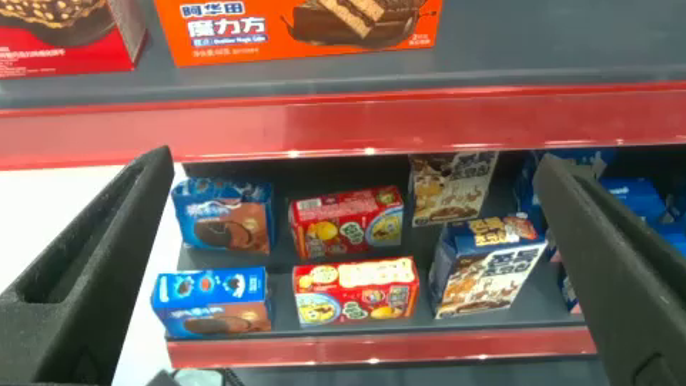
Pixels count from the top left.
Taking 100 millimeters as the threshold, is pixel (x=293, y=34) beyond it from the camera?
Yes.
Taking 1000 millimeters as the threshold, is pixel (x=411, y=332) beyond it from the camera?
No.
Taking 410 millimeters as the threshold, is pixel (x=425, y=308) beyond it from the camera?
Yes.
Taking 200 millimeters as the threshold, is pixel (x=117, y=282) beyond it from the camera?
No.
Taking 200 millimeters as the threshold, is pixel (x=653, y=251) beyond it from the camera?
No.
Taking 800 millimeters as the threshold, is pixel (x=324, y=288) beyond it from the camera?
No.
